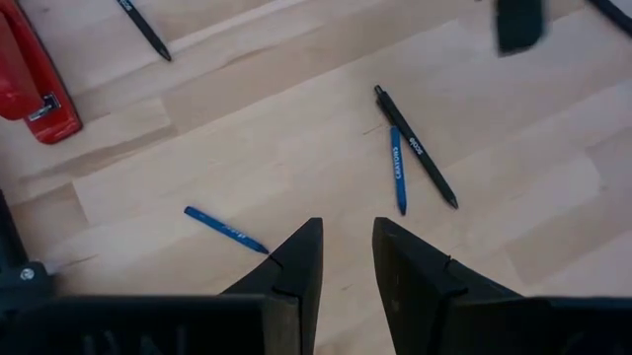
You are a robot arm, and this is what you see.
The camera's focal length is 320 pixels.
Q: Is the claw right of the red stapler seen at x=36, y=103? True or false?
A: True
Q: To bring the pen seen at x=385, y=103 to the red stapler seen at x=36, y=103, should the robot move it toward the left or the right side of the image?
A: Left
